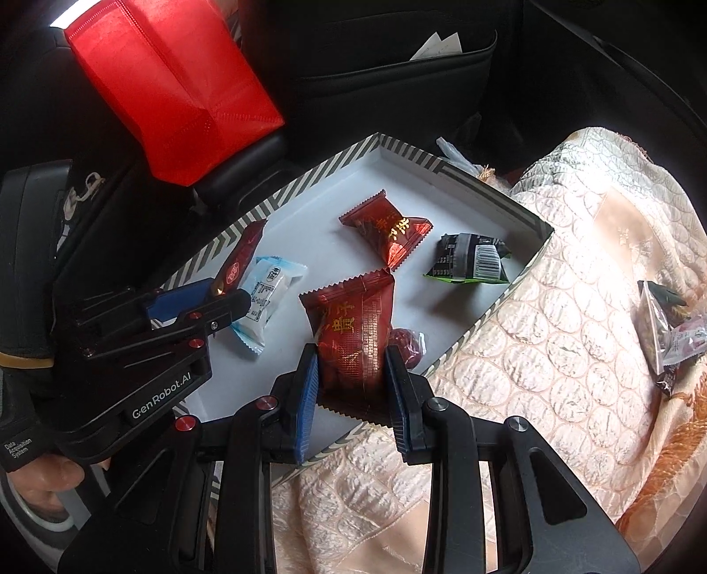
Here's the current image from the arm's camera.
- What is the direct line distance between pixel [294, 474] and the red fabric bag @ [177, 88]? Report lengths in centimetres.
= 34.8
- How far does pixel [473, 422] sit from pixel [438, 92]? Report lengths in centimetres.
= 43.0
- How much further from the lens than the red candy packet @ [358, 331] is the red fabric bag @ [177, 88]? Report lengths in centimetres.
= 6.0
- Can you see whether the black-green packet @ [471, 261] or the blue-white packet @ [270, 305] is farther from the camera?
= blue-white packet
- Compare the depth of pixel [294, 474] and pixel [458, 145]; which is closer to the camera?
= pixel [294, 474]
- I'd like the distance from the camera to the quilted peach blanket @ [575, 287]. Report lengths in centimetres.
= 17.0
